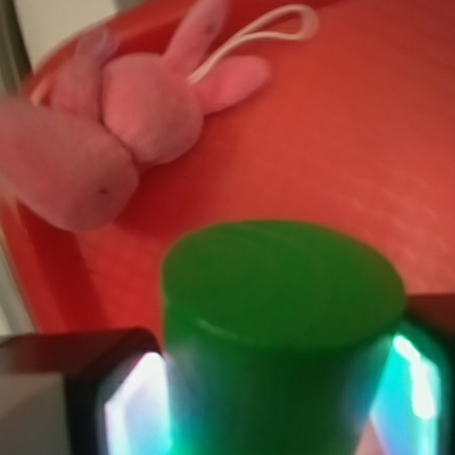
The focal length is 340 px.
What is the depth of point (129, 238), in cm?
12.4
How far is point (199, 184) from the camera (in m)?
0.121
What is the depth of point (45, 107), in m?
0.093
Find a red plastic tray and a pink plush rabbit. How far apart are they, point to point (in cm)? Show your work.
Red plastic tray: at (398, 129), depth ≈ 11.5 cm
Pink plush rabbit: at (126, 113), depth ≈ 9.9 cm
Gap across the image ≈ 8.7 cm
Depth gap = 11.5 - 9.9 = 1.6 cm
Distance = √(gap across the image² + depth gap²) = √(8.7² + 1.6²) = 8.8 cm
